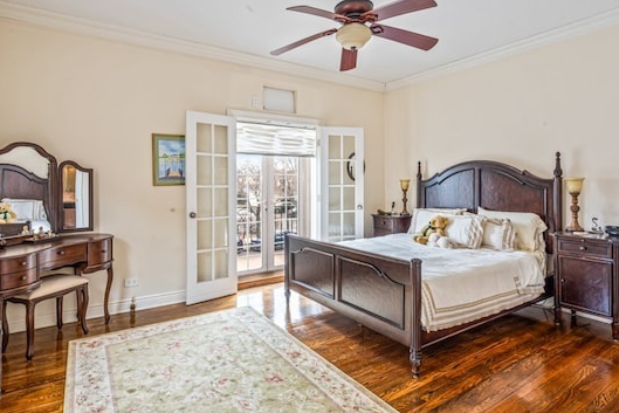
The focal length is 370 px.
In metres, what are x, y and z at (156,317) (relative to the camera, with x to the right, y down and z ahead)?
(-1.52, 1.10, 3.68)

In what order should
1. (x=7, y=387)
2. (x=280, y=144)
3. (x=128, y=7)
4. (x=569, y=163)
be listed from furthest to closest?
(x=280, y=144) → (x=569, y=163) → (x=128, y=7) → (x=7, y=387)

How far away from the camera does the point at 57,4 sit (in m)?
3.08

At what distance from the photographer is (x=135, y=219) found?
3.83m

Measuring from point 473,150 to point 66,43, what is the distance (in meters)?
4.59

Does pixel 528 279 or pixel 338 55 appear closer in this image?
pixel 528 279

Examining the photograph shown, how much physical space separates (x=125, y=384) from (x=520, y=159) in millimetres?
4287

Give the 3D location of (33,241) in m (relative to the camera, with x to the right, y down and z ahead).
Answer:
(-2.36, 0.30, 3.10)

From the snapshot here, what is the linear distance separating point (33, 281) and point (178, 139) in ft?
6.35

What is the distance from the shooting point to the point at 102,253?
11.0 feet

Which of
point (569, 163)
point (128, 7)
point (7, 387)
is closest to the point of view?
point (7, 387)

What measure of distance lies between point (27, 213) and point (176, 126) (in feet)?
5.29

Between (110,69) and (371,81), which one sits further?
(371,81)

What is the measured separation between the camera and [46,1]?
303 centimetres

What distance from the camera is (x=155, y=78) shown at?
3.87 m

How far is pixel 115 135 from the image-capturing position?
367cm

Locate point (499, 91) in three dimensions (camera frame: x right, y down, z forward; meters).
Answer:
(2.20, -1.34, 4.33)

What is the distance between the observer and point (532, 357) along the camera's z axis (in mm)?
2906

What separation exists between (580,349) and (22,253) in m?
4.32

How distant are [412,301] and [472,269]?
73 centimetres

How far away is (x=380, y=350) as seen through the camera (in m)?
2.99

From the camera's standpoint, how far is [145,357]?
9.21 feet

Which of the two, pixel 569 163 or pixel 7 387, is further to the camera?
pixel 569 163
